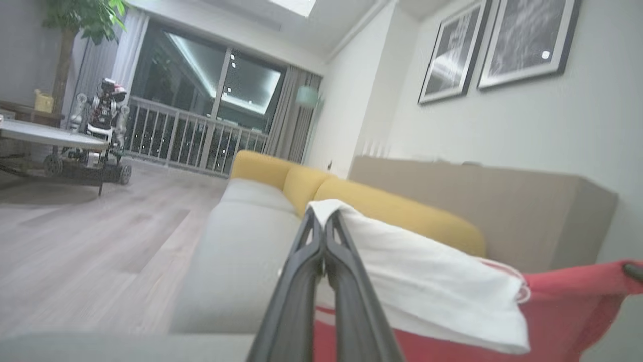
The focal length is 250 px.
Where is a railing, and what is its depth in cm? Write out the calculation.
Position in the image: (175, 137)
Edges: (185, 168), (199, 115)
Size in pixels = √((199 − 185)² + (168 − 115)²) = 55 px
True size ≈ 83.0 cm
Distance from the camera = focal length × true size ÷ size in pixels = 250 × 83.0 ÷ 55 = 377.3 cm
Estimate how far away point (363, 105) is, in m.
2.134
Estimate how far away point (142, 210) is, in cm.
196.5
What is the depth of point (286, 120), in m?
3.804
